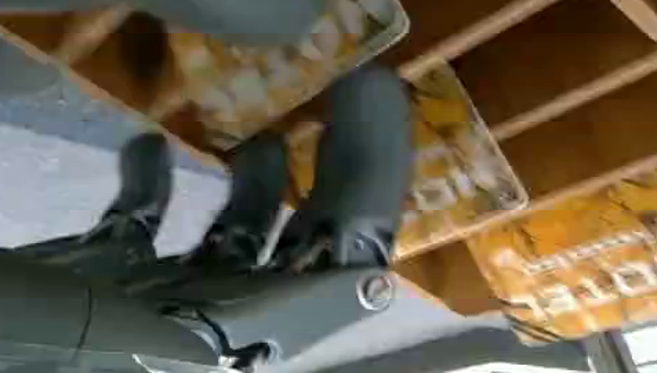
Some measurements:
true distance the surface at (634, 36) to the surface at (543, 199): 47 millimeters
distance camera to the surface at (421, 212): 157 millimeters
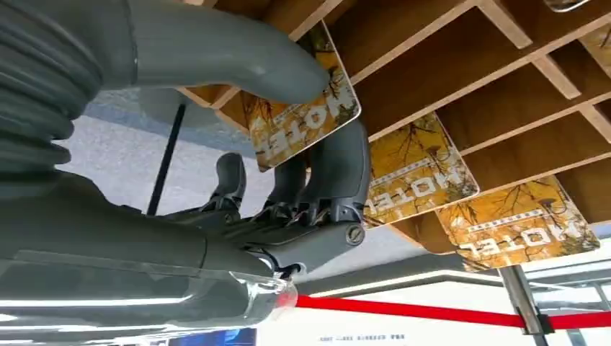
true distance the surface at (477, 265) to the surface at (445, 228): 24 millimeters
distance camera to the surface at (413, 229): 190 millimeters
